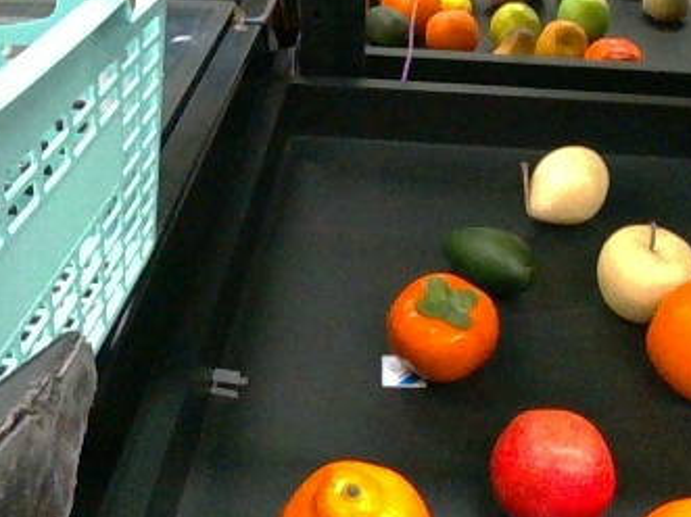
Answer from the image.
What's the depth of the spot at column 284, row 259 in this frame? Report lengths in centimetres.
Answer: ~81.1 cm
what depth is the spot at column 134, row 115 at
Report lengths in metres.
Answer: ~0.434 m
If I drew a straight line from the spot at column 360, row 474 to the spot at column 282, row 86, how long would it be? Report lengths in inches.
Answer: ~23.0 in
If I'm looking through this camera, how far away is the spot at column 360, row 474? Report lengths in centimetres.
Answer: ~50.0 cm
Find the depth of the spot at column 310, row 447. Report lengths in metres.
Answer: ~0.620 m
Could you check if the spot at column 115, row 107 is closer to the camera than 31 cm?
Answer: No
